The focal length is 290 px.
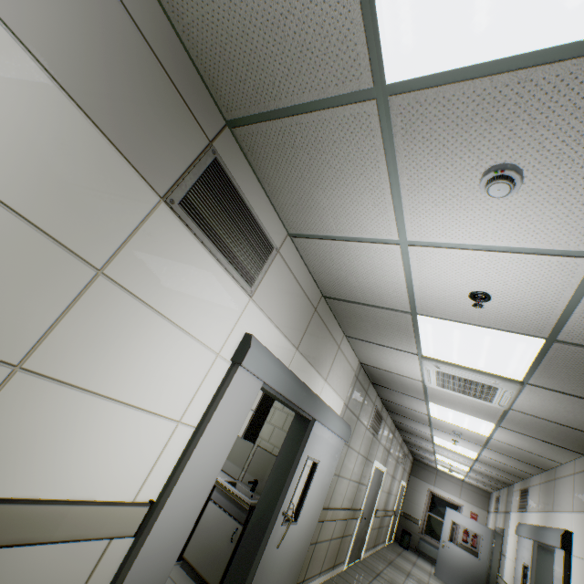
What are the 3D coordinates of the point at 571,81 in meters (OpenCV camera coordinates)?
(0.98, -0.74, 1.03)

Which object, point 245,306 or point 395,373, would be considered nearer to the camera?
point 245,306

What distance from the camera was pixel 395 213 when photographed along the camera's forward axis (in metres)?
1.89

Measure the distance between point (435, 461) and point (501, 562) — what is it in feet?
11.4

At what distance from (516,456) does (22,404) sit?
24.0ft

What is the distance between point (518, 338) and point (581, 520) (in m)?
3.37

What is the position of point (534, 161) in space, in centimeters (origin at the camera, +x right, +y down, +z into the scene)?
(107, -57, 129)

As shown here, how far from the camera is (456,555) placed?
9.52 m

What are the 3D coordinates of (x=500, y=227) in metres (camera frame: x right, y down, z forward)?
(1.16, -0.36, 1.63)

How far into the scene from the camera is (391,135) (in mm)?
1473

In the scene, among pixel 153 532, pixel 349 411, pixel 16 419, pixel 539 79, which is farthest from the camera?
pixel 349 411

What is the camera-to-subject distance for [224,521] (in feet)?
11.6

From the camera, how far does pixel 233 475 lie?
4.37 meters

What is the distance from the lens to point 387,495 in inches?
365

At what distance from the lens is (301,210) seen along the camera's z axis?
2234 millimetres

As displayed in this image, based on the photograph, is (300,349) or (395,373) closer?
(300,349)

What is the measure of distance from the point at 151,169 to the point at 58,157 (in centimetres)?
40

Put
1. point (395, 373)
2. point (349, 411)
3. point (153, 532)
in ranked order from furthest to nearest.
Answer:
point (349, 411) → point (395, 373) → point (153, 532)

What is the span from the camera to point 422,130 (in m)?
1.37

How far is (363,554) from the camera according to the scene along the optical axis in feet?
24.8

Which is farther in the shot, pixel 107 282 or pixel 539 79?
pixel 107 282

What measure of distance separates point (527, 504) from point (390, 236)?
780 centimetres

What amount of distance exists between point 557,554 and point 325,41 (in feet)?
21.3
